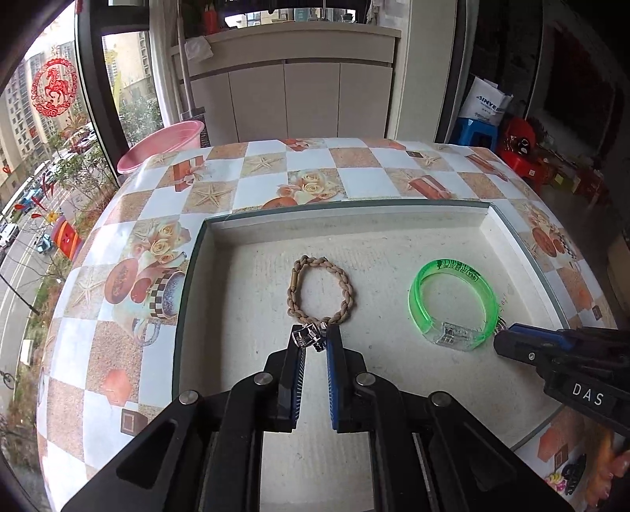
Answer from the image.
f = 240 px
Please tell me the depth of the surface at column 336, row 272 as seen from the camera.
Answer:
18.4 centimeters.
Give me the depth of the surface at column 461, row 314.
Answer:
16.5 centimeters.
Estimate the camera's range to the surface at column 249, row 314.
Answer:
16.9 centimeters.
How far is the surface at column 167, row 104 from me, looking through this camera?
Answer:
89.1 centimeters.
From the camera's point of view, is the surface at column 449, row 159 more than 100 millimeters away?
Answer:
Yes.
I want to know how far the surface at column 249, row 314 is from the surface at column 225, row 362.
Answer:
4.0 centimeters.
